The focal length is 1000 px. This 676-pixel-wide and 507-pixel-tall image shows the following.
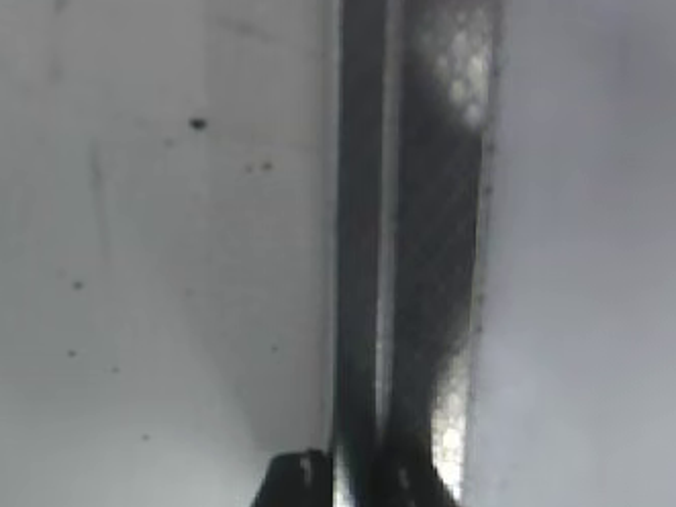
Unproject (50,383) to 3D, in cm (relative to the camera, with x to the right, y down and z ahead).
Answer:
(-3.5, 1.6, 12.2)

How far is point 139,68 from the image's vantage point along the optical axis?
108 mm

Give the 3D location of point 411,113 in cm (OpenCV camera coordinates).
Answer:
(0.8, -1.5, 10.8)

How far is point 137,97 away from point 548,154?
45mm

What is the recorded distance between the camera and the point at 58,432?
124 mm

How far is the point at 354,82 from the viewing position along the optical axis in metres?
0.11

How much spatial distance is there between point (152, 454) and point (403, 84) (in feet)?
0.18

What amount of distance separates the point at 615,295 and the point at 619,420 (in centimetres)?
1.7

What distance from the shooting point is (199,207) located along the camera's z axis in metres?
0.11

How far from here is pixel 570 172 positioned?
0.11 metres

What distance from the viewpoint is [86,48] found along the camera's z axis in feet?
0.35

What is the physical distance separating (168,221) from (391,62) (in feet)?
0.10

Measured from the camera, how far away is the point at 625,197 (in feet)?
0.36

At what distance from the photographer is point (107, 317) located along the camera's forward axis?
0.12m

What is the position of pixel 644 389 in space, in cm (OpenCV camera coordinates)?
(3.6, 1.6, 12.0)

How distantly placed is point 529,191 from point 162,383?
50 mm

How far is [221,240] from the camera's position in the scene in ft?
0.38

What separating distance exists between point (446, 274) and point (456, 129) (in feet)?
0.06
